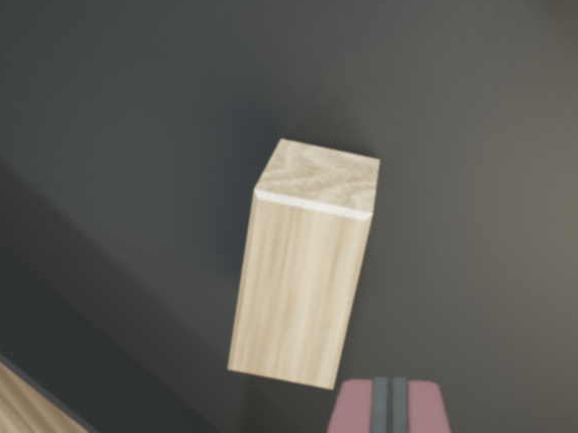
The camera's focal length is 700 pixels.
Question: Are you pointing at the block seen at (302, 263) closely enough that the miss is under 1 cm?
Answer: No

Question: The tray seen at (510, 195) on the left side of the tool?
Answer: No

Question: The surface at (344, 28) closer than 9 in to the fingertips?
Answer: Yes

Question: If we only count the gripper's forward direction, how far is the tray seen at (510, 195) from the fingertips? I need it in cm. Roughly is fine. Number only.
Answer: 10

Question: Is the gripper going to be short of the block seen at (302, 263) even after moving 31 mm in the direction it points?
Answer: Yes

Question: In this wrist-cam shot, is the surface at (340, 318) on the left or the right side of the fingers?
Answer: left

